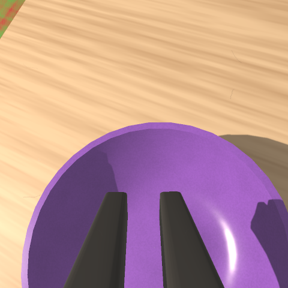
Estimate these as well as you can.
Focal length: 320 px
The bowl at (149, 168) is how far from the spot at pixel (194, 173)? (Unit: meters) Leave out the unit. 0.022
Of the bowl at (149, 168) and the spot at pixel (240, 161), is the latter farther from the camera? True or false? false
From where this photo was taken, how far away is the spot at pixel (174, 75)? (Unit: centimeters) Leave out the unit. 18.0
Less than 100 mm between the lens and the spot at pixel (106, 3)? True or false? false
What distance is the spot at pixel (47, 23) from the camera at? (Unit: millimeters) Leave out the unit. 220
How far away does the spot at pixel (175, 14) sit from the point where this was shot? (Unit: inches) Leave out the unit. 7.6
